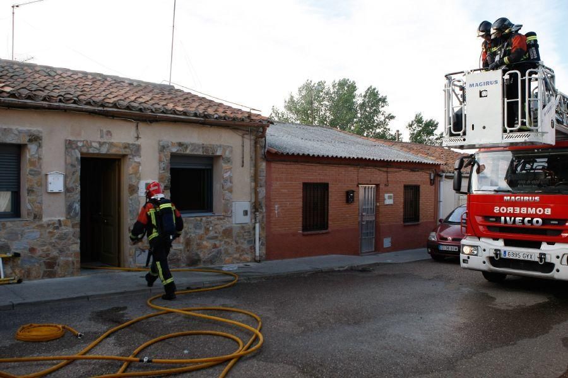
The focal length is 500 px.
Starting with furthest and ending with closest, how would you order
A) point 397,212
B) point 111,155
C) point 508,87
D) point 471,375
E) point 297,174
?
point 397,212
point 297,174
point 111,155
point 508,87
point 471,375

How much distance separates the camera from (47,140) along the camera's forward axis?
9.09 m

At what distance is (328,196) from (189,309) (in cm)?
746

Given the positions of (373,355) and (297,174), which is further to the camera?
(297,174)

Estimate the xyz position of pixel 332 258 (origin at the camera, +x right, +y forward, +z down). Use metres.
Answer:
(1.31, 13.28, 1.87)

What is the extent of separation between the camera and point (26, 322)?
645 cm

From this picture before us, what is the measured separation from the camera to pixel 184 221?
426 inches

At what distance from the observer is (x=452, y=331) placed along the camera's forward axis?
6.39 meters

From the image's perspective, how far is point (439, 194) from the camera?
725 inches

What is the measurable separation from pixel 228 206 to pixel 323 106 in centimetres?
4106

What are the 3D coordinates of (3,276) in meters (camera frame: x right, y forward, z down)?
(-4.85, 8.56, 1.52)

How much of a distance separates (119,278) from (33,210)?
6.42ft

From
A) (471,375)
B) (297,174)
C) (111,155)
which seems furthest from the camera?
(297,174)

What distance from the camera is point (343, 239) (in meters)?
14.5

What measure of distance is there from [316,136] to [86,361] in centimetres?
1369

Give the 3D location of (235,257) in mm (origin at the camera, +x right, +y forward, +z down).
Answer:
(-1142, 11727, 1620)

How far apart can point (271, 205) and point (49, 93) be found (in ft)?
18.5

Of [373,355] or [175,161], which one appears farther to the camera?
[175,161]

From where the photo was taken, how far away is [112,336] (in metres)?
5.81

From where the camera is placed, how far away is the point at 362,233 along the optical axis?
1530 centimetres

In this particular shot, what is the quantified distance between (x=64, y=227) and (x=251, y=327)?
4.93 m

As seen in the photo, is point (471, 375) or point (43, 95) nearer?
point (471, 375)

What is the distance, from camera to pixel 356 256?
14008 millimetres
